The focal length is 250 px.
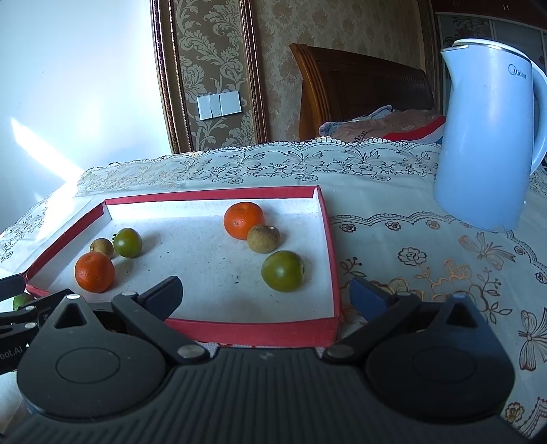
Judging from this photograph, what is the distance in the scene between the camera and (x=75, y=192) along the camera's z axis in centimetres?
50.9

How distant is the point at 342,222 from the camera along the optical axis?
0.925 feet

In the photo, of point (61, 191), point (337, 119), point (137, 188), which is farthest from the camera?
point (337, 119)

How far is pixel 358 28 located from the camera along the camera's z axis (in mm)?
1229

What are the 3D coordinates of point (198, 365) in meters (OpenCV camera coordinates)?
(-0.016, 0.034, 0.050)

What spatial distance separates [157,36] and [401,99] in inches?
64.50

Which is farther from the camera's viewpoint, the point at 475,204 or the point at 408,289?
the point at 475,204

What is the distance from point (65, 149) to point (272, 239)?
0.885 m

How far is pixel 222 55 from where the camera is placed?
824 millimetres

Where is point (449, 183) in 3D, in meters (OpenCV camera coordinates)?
(0.239, -0.043, 0.270)

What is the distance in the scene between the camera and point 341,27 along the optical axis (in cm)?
115.4

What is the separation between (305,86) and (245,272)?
3.563 ft

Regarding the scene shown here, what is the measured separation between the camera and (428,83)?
189.3 cm

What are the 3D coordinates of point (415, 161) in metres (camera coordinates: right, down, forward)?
(0.300, -0.111, 0.442)

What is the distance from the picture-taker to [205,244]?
0.889 feet

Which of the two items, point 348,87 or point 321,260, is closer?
point 321,260

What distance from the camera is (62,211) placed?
41.3 cm

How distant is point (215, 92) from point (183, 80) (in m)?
0.141

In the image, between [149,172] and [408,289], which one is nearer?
[408,289]

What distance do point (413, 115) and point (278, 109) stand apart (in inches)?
35.87

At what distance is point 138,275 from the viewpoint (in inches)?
9.22

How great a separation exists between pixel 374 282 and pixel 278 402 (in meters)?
0.181

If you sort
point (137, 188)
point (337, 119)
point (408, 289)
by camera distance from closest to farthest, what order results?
point (408, 289)
point (137, 188)
point (337, 119)
